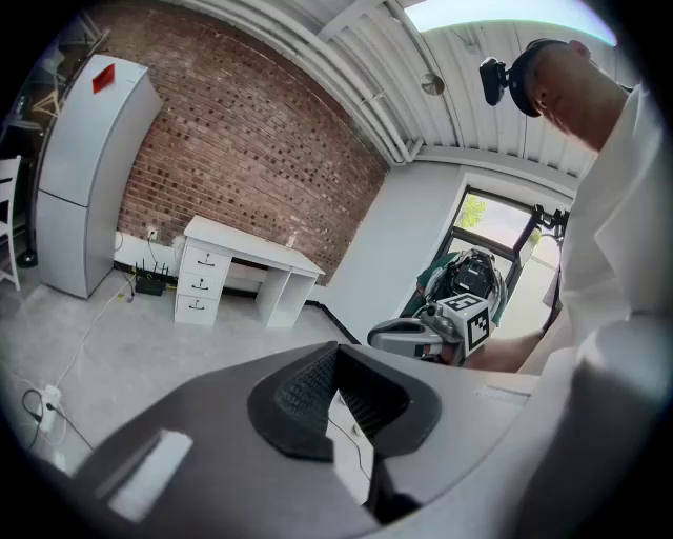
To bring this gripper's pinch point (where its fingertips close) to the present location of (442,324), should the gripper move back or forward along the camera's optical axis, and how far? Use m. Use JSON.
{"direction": "forward", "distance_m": 0.098}

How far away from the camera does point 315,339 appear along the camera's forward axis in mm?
1789

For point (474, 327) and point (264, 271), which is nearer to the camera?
point (474, 327)

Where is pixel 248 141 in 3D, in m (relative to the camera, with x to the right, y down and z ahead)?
(-0.830, -1.179, 1.146)

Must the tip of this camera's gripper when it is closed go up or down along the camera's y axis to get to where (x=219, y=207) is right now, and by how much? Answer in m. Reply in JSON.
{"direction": "up", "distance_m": 0.620}

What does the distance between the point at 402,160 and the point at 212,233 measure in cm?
245.9

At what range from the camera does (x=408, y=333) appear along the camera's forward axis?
0.689 feet

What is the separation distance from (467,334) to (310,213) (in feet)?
6.390

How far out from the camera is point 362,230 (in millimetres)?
2472

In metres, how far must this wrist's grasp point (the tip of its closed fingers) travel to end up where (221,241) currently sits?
1.173

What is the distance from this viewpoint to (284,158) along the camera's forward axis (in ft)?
4.654

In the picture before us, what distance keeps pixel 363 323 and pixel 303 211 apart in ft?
5.462

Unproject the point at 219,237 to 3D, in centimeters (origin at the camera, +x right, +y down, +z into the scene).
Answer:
(-85.6, -21.6, 99.1)

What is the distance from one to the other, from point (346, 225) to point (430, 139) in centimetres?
179.5

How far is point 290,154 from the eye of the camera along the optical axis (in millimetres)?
1433

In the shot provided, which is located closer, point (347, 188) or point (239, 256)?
point (239, 256)

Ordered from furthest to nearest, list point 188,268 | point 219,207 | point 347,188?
point 347,188
point 219,207
point 188,268

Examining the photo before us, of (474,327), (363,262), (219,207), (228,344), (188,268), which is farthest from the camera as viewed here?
(363,262)

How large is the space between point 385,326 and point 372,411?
0.162 metres

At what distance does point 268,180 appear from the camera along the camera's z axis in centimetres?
143.5

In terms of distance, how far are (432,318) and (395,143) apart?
96.89 inches

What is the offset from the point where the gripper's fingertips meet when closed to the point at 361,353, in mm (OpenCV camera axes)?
(7, 1, -17)

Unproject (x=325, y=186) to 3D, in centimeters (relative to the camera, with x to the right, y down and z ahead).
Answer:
(-14.7, -99.9, 184.9)

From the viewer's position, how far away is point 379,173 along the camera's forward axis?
224.4cm

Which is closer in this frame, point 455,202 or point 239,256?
point 239,256

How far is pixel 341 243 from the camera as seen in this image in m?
2.415

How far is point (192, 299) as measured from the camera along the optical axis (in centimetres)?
94.3
